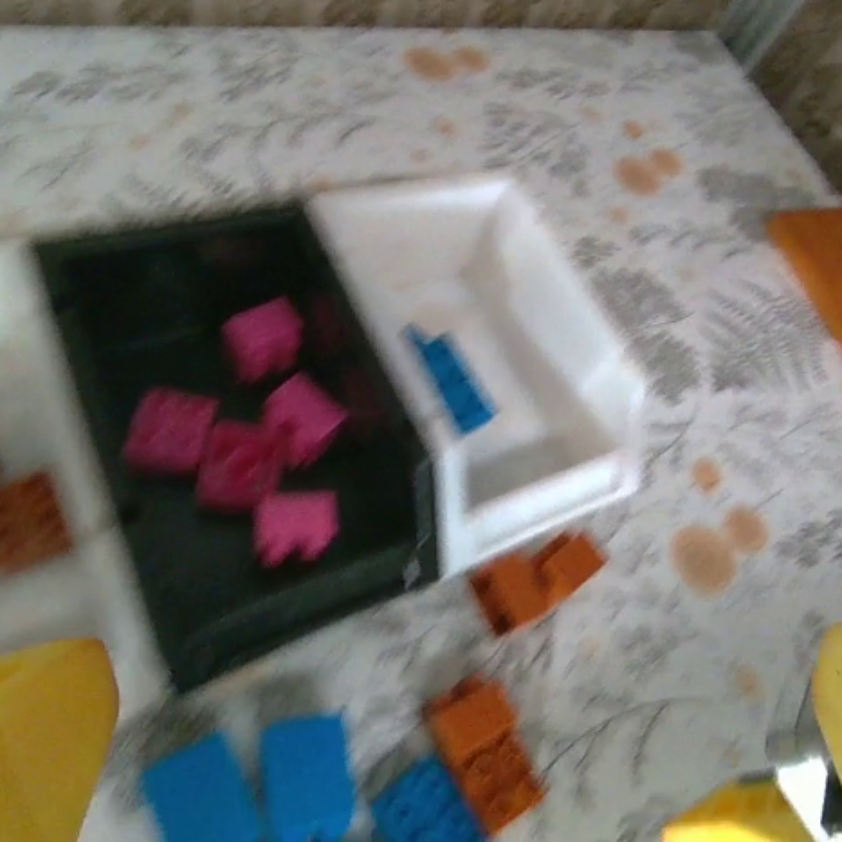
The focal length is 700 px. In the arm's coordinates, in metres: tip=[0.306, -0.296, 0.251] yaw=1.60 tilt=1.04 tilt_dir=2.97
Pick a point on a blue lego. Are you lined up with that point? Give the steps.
Blue lego: pixel (309, 788)
Spot straight below the gripper: (283, 780)
Error right in the picture: about 0.010 m
Error up in the picture: about -0.002 m
Picture right, in the arm's axes = (cos(yaw), sin(yaw)) = (cos(1.60), sin(1.60)) = (-0.029, 1.000)
Picture up, in the arm's axes = (-sin(yaw), cos(yaw)) = (-1.000, -0.029)
Move = error right * picture right + error up * picture up = 0.010 * (-0.029, 1.000) + (-0.002) * (-1.000, -0.029) = (0.002, 0.010) m
New position = tip + move = (0.306, -0.296) + (0.002, 0.010) = (0.308, -0.286) m
Length of the move = sqrt(0.002^2 + 0.010^2) = 0.010 m
Lined up (within 0.02 m)? 0.010 < 0.02, so yes
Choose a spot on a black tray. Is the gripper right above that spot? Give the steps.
Black tray: pixel (145, 296)
Spot straight below the gripper: (283, 780)
Error right in the picture: about -0.086 m
Error up in the picture: about 0.193 m
Picture right, in the arm's axes = (cos(yaw), sin(yaw)) = (cos(1.60), sin(1.60)) = (-0.029, 1.000)
Picture up, in the arm's axes = (-sin(yaw), cos(yaw)) = (-1.000, -0.029)
Move = error right * picture right + error up * picture up = -0.086 * (-0.029, 1.000) + 0.193 * (-1.000, -0.029) = (-0.191, -0.092) m
New position = tip + move = (0.306, -0.296) + (-0.191, -0.092) = (0.115, -0.388) m
Length of the move = sqrt((-0.191)^2 + (-0.092)^2) = 0.212 m
Lined up (within 0.02 m)? 0.212 >= 0.02, so no
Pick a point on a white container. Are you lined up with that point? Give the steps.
White container: pixel (453, 256)
Spot straight below the gripper: (283, 780)
Error right in the picture: about 0.067 m
Error up in the picture: about 0.275 m
Picture right, in the arm's axes = (cos(yaw), sin(yaw)) = (cos(1.60), sin(1.60)) = (-0.029, 1.000)
Picture up, in the arm's axes = (-sin(yaw), cos(yaw)) = (-1.000, -0.029)
Move = error right * picture right + error up * picture up = 0.067 * (-0.029, 1.000) + 0.275 * (-1.000, -0.029) = (-0.277, 0.059) m
New position = tip + move = (0.306, -0.296) + (-0.277, 0.059) = (0.029, -0.237) m
Length of the move = sqrt((-0.277)^2 + 0.059^2) = 0.283 m
Lined up (within 0.02 m)? 0.283 >= 0.02, so no
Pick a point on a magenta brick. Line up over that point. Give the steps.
Magenta brick: pixel (173, 419)
Spot straight below the gripper: (283, 780)
Error right in the picture: about -0.065 m
Error up in the picture: about 0.143 m
Picture right, in the arm's axes = (cos(yaw), sin(yaw)) = (cos(1.60), sin(1.60)) = (-0.029, 1.000)
Picture up, in the arm's axes = (-sin(yaw), cos(yaw)) = (-1.000, -0.029)
Move = error right * picture right + error up * picture up = -0.065 * (-0.029, 1.000) + 0.143 * (-1.000, -0.029) = (-0.141, -0.069) m
New position = tip + move = (0.306, -0.296) + (-0.141, -0.069) = (0.165, -0.365) m
Length of the move = sqrt((-0.141)^2 + (-0.069)^2) = 0.157 m
Already lined up (within 0.02 m)? 0.157 >= 0.02, so no
